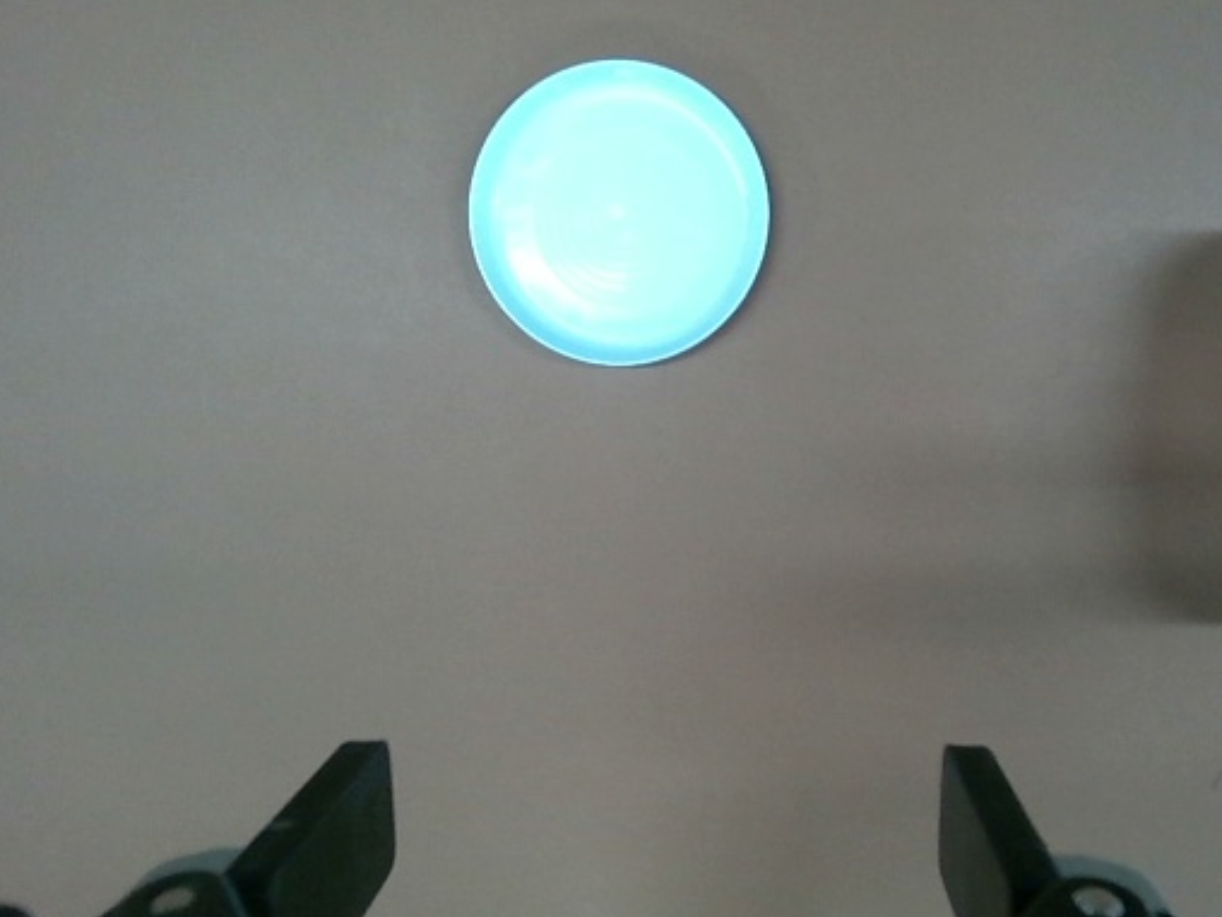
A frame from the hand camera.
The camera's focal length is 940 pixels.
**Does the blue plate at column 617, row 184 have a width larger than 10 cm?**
Yes

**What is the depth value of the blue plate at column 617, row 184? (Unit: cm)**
58.4 cm

